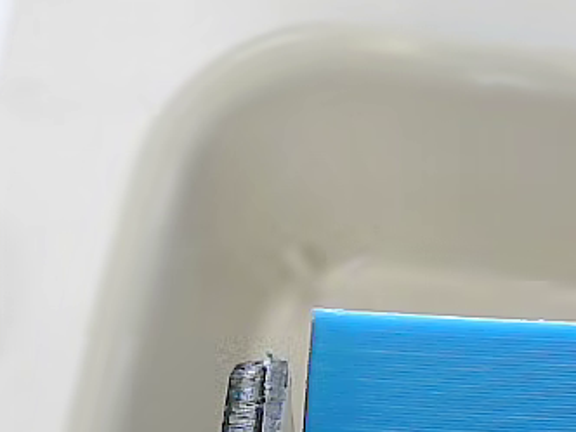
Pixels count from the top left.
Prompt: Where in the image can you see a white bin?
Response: (174, 181)

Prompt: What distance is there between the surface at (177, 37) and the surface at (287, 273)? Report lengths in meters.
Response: 0.09

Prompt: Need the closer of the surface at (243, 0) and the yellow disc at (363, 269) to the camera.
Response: Not visible.

